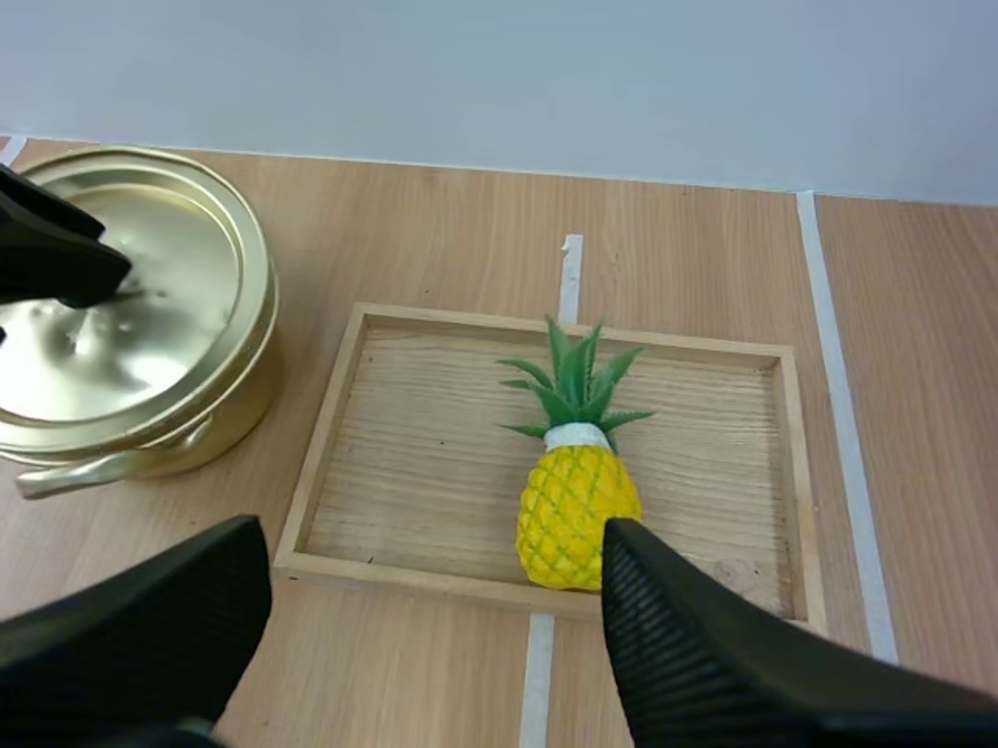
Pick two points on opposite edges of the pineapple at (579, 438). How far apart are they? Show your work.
True size ≈ 11.3 cm
Edge pixels: (571, 344), (593, 590)
Size in the image = √((593 - 571)² + (590 - 344)²) = 247 px
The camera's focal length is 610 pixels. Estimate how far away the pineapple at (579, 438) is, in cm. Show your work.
Depth = focal length · true size / size in the image = 610 · 11.3 / 247 = 27.9 cm
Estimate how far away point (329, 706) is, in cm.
28.2
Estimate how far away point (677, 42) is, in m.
0.351
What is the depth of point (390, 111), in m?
0.419
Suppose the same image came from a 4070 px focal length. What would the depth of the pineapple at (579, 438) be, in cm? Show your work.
Depth = focal length · true size / size in the image = 4070 · 11.3 / 247 = 186.2 cm
